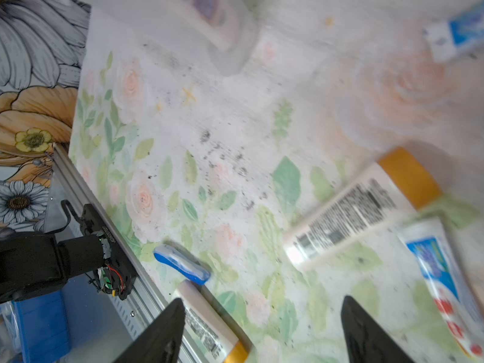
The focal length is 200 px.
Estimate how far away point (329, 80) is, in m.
0.180
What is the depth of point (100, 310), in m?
0.441
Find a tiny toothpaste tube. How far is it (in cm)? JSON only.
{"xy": [423, 237], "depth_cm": 15.1}
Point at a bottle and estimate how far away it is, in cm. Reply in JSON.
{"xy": [395, 187], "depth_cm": 14.1}
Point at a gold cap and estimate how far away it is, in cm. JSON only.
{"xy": [411, 178], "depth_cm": 13.7}
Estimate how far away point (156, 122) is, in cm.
30.5
